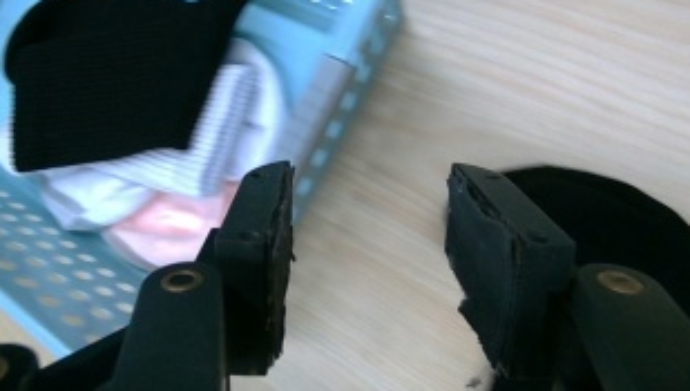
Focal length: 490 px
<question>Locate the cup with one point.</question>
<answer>not found</answer>
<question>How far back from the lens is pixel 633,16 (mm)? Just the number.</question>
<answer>221</answer>
